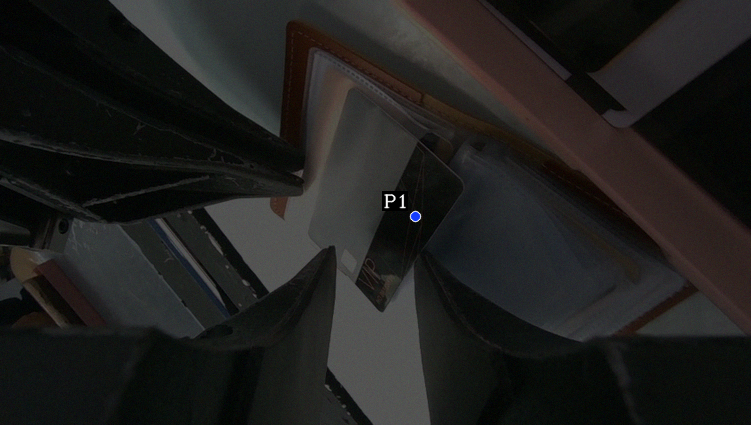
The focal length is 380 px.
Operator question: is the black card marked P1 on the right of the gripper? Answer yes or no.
yes
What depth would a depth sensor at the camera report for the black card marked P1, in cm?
13.4 centimeters
